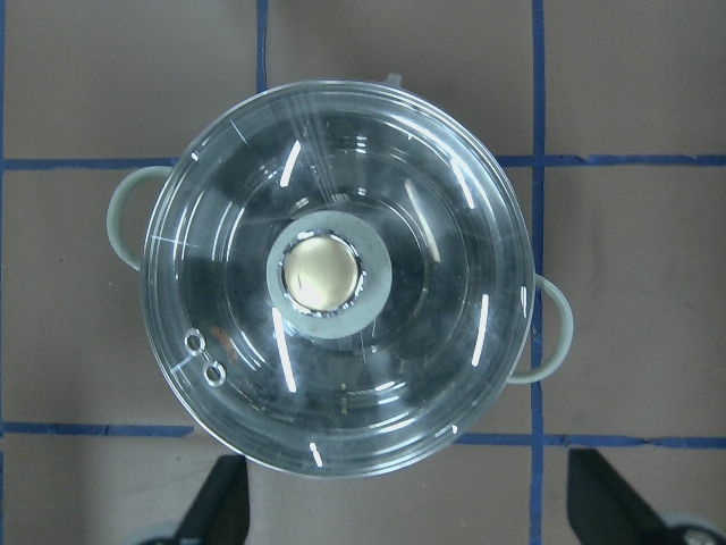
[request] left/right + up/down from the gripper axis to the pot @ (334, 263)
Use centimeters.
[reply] left: 2.8 cm; up: 5.1 cm
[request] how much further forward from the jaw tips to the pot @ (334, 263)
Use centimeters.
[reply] 10.6 cm
